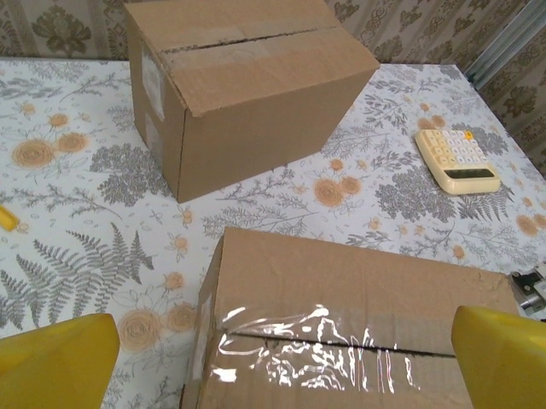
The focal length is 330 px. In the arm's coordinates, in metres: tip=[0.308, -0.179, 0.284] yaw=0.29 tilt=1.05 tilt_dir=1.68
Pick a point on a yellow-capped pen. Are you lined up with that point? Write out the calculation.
Yellow-capped pen: pixel (8, 219)
Going straight down, the gripper lands at: (224, 369)
Gap right in the picture ≈ -0.207 m
Gap up in the picture ≈ 0.147 m
Picture right, in the arm's axes = (cos(yaw), sin(yaw)) = (cos(0.29), sin(0.29)) = (0.958, 0.286)
Picture up, in the arm's axes = (-sin(yaw), cos(yaw)) = (-0.286, 0.958)
Move = gap right * picture right + gap up * picture up = -0.207 * (0.958, 0.286) + 0.147 * (-0.286, 0.958) = (-0.240, 0.082) m
Goal = tip + move = (0.308, -0.179) + (-0.240, 0.082) = (0.068, -0.097) m
Distance to move = sqrt((-0.240)^2 + 0.082^2) = 0.254 m
Lined up (within 0.02 m)? 0.254 >= 0.02, so no
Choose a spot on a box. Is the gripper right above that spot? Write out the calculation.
Box: pixel (245, 84)
Going straight down, the gripper lands at: (224, 369)
Gap right in the picture ≈ 0.000 m
Gap up in the picture ≈ 0.228 m
Picture right, in the arm's axes = (cos(yaw), sin(yaw)) = (cos(0.29), sin(0.29)) = (0.958, 0.286)
Picture up, in the arm's axes = (-sin(yaw), cos(yaw)) = (-0.286, 0.958)
Move = gap right * picture right + gap up * picture up = 0.000 * (0.958, 0.286) + 0.228 * (-0.286, 0.958) = (-0.065, 0.218) m
Goal = tip + move = (0.308, -0.179) + (-0.065, 0.218) = (0.243, 0.039) m
Distance to move = sqrt((-0.065)^2 + 0.218^2) = 0.227 m
Lined up (within 0.02 m)? 0.227 >= 0.02, so no
